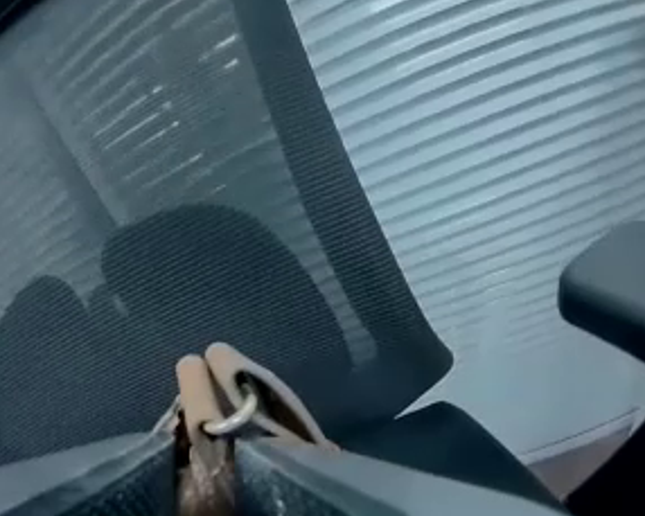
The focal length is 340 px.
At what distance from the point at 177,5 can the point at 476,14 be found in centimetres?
27.3

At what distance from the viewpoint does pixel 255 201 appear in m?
0.25

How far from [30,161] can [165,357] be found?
0.20 m

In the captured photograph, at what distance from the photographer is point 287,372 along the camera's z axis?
10.50 inches

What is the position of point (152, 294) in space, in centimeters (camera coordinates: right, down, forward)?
(-12.8, 2.9, 23.6)

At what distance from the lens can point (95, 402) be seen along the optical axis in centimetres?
23.0

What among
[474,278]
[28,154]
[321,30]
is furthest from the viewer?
[474,278]

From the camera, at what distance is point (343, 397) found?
0.950ft

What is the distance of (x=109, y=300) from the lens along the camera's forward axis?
22.9 centimetres

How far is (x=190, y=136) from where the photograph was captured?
0.765 ft

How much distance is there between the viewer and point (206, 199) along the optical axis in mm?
240

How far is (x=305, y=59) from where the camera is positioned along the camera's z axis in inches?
9.56

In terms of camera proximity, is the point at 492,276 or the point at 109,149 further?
the point at 492,276

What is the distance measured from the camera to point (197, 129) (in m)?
0.23

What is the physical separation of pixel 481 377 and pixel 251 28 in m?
0.48

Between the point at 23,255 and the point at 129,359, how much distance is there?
0.13m

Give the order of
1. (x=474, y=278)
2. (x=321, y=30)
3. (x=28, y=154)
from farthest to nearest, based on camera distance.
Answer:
1. (x=474, y=278)
2. (x=321, y=30)
3. (x=28, y=154)

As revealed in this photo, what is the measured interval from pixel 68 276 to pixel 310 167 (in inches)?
8.30

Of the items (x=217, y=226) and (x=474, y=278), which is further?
(x=474, y=278)

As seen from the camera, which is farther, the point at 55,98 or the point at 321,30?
the point at 321,30

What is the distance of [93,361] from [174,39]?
0.27 meters

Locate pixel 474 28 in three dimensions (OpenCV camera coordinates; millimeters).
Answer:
(158, -212, 300)

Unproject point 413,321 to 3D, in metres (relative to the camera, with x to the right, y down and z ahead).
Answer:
(0.074, 0.050, 0.282)
